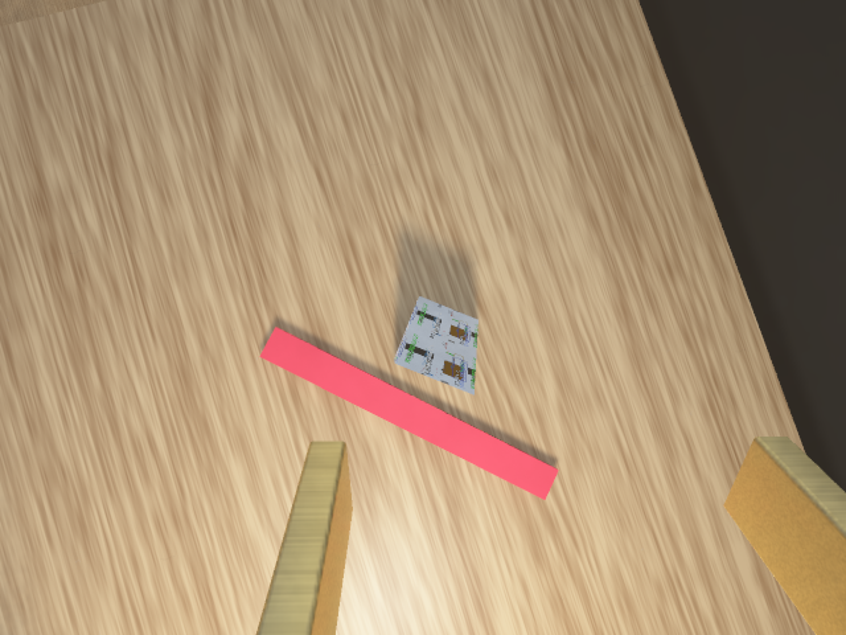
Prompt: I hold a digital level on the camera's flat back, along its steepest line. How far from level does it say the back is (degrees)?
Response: About 6°

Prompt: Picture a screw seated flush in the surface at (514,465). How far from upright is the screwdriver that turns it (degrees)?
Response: About 0°

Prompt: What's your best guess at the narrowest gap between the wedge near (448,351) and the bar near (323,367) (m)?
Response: About 0.022 meters

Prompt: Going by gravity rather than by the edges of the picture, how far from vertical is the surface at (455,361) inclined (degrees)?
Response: About 32°

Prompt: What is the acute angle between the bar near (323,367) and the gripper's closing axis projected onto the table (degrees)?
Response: About 27°

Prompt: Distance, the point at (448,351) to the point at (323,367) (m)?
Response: About 0.125 meters

